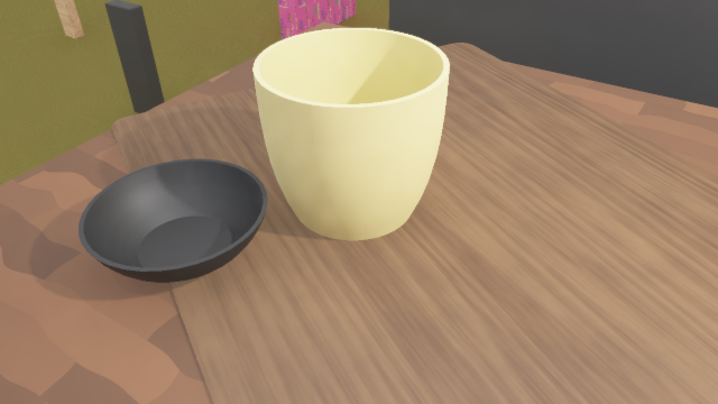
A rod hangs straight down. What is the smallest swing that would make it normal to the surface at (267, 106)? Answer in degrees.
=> 89
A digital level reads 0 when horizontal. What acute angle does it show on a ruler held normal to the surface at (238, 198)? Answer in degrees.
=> 38
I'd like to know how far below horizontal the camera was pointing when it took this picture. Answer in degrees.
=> 37
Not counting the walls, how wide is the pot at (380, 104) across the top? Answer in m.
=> 0.12
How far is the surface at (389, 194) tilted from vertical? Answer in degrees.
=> 10
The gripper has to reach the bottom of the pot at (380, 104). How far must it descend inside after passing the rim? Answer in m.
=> 0.10
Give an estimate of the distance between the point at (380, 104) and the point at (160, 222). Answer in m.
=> 0.19
